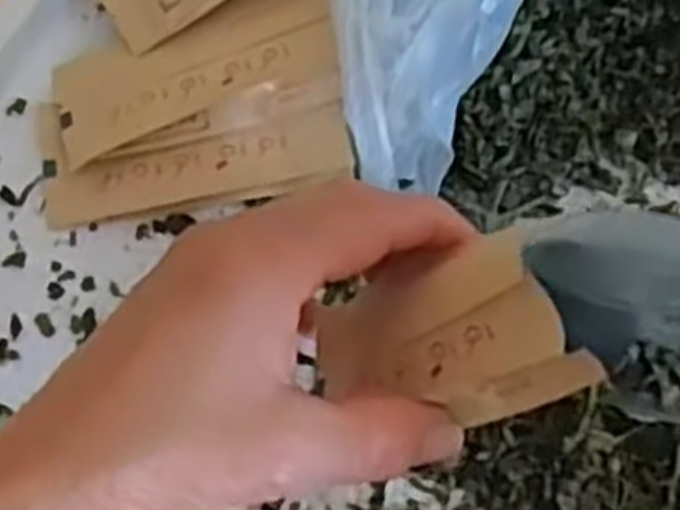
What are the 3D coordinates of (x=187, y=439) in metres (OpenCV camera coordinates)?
(-0.037, 0.044, 0.263)

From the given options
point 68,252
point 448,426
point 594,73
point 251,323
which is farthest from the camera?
point 594,73

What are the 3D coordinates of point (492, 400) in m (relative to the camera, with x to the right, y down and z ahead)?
(0.039, 0.037, 0.292)

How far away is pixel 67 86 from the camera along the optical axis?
1.303ft

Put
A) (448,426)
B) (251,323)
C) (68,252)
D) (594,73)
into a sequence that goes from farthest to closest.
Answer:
(594,73), (68,252), (448,426), (251,323)

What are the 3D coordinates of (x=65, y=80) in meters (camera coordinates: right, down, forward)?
(-0.103, -0.065, 0.399)

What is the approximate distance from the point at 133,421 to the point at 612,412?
176mm

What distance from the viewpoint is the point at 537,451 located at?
365 mm

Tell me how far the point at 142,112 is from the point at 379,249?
126 millimetres

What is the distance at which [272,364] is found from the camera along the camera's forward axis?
0.275 m

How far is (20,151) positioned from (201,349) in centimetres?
16.0

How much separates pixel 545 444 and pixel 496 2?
143 mm

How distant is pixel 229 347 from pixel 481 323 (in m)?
0.066

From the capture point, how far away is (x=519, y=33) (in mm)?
401

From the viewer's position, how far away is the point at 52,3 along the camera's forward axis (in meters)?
0.401

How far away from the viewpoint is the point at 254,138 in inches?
15.13

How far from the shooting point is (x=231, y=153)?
1.260 feet

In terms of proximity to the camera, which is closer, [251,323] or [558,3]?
[251,323]

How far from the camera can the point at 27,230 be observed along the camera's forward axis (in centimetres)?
37.8

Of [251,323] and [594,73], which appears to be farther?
[594,73]

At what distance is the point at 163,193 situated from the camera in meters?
0.384
